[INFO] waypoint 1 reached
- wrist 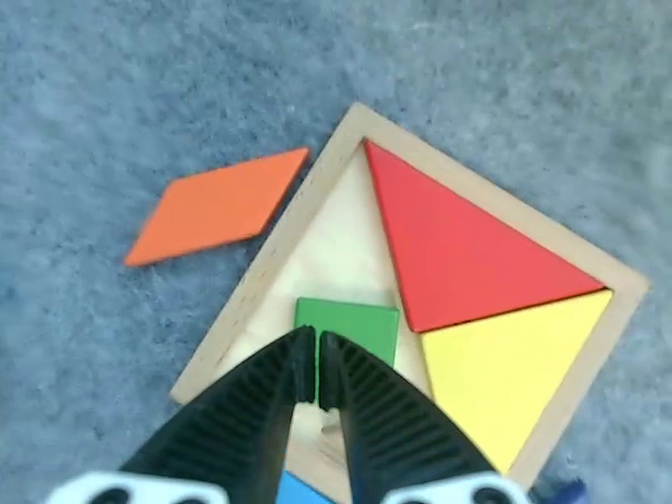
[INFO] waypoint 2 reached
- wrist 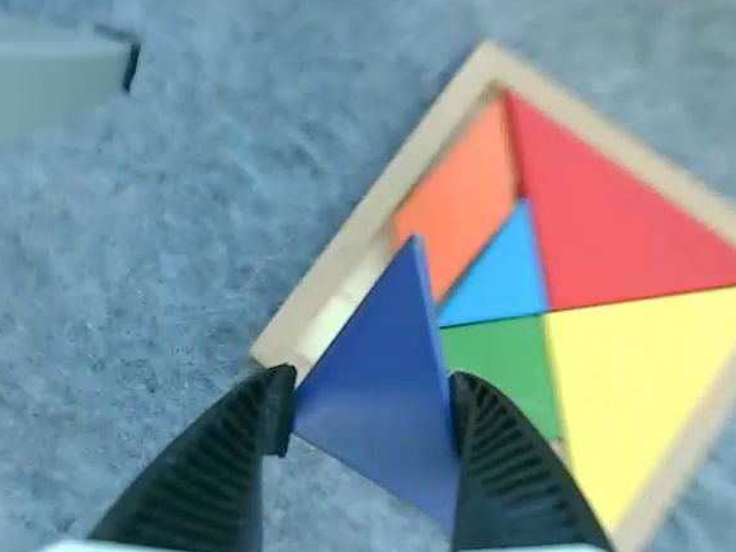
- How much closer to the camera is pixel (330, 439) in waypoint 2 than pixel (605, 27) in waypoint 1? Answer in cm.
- 5 cm
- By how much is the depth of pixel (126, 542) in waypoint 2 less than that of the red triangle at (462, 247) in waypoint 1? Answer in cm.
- 9 cm
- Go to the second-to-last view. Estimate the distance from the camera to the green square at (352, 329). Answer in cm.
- 16 cm
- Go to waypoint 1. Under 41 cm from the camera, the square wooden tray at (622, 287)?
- yep
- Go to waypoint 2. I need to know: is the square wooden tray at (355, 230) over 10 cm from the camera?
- yep
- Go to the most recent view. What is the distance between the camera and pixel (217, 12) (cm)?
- 18 cm
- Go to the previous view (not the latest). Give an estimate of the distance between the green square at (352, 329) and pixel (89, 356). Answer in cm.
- 9 cm
